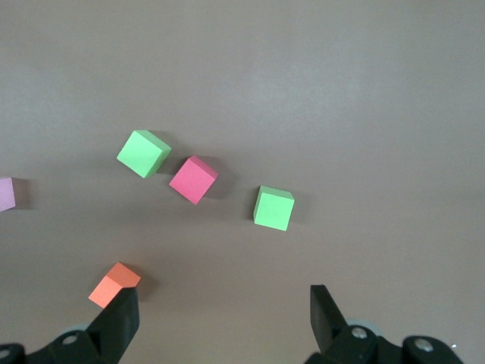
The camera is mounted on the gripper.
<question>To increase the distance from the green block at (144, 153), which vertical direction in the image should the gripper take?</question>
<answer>down</answer>
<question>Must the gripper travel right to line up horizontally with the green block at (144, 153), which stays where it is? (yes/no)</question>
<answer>no</answer>
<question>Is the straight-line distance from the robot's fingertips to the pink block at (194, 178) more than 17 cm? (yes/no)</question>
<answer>yes</answer>
